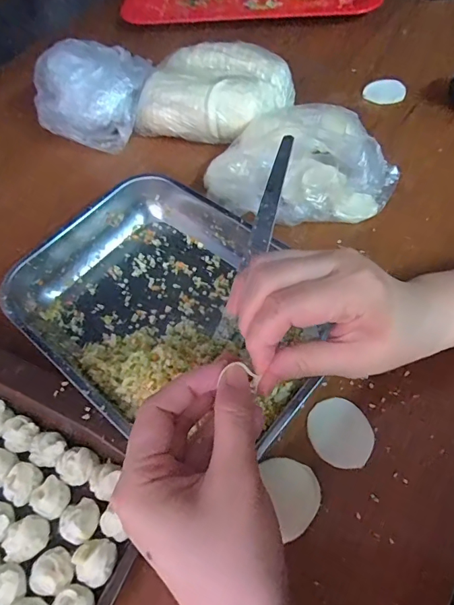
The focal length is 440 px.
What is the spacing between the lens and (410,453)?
11.84 inches

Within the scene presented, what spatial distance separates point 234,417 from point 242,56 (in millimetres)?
415

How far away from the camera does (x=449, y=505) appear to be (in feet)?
0.919

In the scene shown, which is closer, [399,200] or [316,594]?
[316,594]

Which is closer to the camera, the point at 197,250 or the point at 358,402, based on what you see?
the point at 358,402

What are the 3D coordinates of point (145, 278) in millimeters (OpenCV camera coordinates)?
(-74, -22, 397)

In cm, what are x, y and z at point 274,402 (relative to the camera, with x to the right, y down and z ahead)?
(3.2, 6.7, 29.1)

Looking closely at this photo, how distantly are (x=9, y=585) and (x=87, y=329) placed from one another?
18.4 centimetres

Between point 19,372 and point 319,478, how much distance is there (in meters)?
0.231

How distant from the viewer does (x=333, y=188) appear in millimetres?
404

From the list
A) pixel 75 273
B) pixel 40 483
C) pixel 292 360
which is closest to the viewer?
pixel 292 360

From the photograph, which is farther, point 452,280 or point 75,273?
point 75,273

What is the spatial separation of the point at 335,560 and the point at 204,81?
0.461 metres

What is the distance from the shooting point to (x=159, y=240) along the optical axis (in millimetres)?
417

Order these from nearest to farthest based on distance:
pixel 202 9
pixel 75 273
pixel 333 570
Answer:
pixel 333 570 → pixel 75 273 → pixel 202 9

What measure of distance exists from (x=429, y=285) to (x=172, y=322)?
199mm

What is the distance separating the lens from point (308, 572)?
269 mm

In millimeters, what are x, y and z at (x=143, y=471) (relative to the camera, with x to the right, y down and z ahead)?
(-40, 80, 207)

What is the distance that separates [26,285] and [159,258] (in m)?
0.116

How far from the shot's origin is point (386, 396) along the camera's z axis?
321 millimetres

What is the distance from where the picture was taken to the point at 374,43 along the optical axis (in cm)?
60.8

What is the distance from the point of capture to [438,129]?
47.3cm

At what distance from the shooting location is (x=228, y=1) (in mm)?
689
